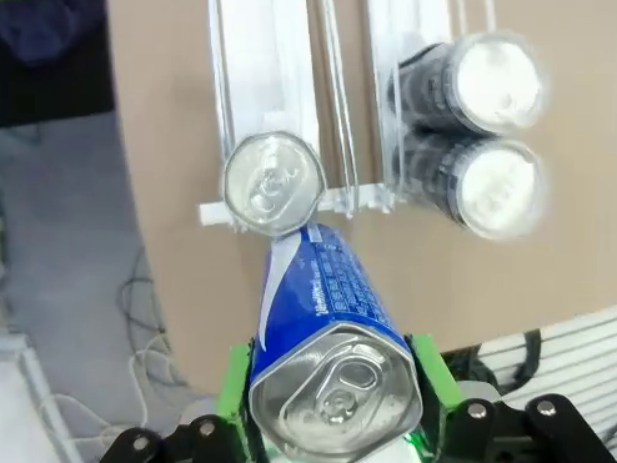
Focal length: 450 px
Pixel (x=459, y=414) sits 0.10 m from the camera.
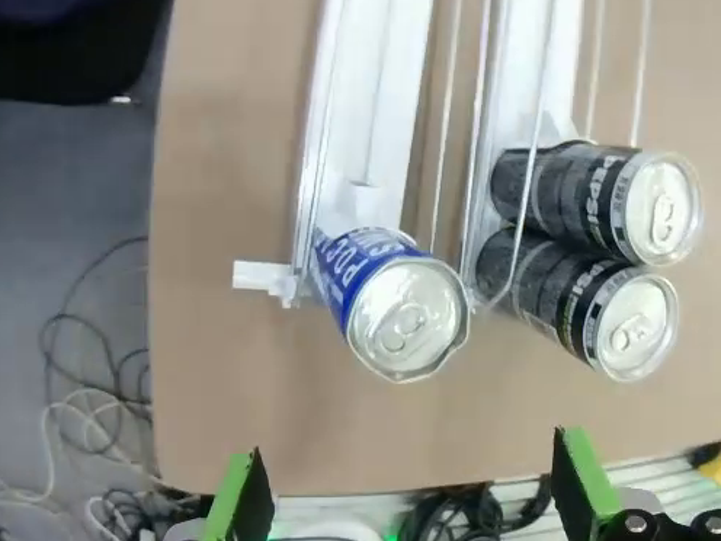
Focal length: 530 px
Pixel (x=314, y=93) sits 0.31 m from the camera.
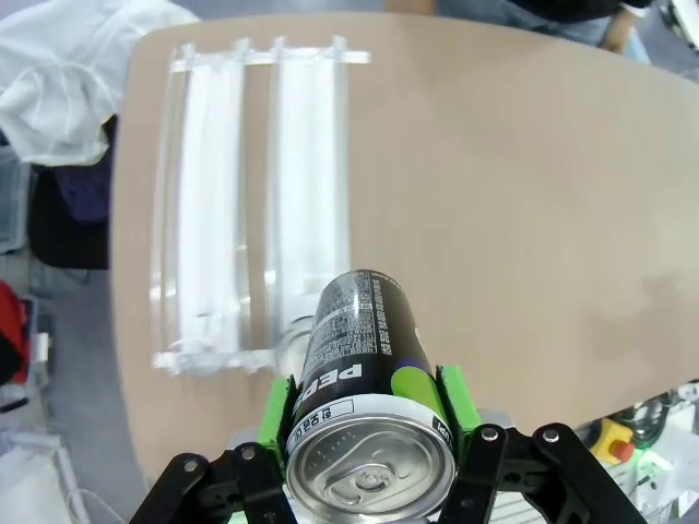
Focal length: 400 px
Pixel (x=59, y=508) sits 1.08 m from the camera.
